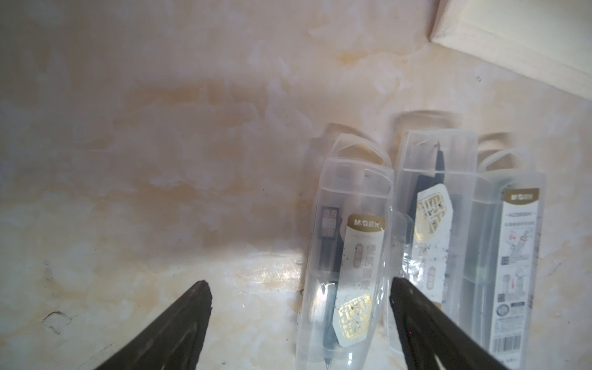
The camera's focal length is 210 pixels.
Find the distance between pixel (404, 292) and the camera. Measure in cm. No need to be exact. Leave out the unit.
8
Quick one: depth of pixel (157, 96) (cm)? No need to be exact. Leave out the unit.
11
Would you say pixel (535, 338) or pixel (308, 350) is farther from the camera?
pixel (535, 338)
